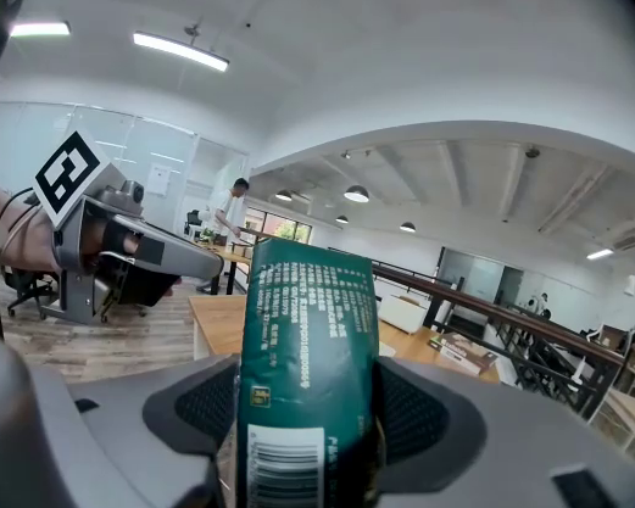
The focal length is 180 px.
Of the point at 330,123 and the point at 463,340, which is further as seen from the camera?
the point at 330,123

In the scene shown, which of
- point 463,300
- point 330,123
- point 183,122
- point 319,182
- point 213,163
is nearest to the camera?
point 463,300

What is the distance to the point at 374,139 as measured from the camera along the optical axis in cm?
159.8

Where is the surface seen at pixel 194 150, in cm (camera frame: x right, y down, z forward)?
(-202.7, -177.9, 251.1)

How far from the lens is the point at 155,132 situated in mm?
2014

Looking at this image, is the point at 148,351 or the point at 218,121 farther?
the point at 218,121

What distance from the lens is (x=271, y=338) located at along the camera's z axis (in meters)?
0.073

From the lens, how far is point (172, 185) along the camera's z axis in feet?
7.950

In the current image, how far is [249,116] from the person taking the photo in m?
2.955

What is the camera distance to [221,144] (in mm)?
2775

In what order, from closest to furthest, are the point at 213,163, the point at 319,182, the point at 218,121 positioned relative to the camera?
the point at 218,121 → the point at 213,163 → the point at 319,182

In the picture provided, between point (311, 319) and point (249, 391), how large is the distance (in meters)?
0.042

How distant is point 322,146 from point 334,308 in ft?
7.617

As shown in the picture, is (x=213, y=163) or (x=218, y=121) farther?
(x=213, y=163)

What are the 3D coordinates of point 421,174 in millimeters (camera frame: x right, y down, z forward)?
(2768, -2136, 4428)

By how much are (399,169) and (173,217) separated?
16.883 feet

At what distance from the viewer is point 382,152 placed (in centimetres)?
386.4

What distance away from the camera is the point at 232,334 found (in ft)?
1.458

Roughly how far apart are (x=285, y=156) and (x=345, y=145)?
3.430 ft

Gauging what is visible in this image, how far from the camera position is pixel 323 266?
0.330ft

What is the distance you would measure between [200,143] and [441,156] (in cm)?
479.3

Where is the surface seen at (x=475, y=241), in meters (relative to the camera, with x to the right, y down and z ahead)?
(4.682, -0.427, 4.543)

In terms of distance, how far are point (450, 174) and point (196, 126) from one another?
5.417 m
